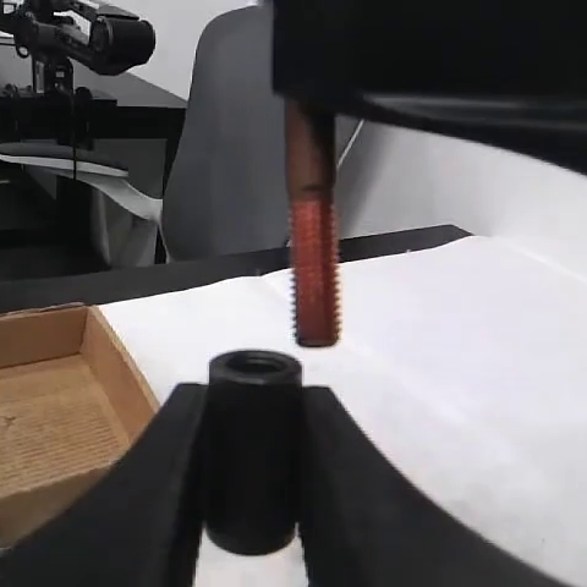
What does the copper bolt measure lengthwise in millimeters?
40 mm

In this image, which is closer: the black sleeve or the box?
the black sleeve

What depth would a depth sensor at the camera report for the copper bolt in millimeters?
100 mm

